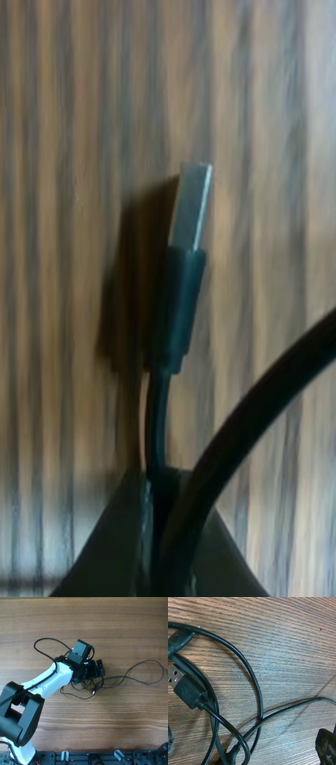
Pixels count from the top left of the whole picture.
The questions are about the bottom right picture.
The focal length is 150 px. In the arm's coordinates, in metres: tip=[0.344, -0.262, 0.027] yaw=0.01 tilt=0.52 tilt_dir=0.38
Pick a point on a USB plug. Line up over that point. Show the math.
USB plug: pixel (173, 677)
Going straight down, the gripper lands at: (222, 709)
Error right in the picture ≈ -0.036 m
Error up in the picture ≈ 0.033 m
Picture right, in the arm's axes = (cos(yaw), sin(yaw)) = (cos(0.01), sin(0.01)) = (1.000, 0.010)
Picture up, in the arm's axes = (-sin(yaw), cos(yaw)) = (-0.010, 1.000)
Move = error right × picture right + error up × picture up = -0.036 × (1.000, 0.010) + 0.033 × (-0.010, 1.000) = (-0.036, 0.033) m
New position = tip + move = (0.344, -0.262) + (-0.036, 0.033) = (0.308, -0.229) m
Distance to move = √((-0.036)² + 0.033²) = 0.049 m
Lined up to begin with (within 0.02 m)? 0.049 ≥ 0.02, so no
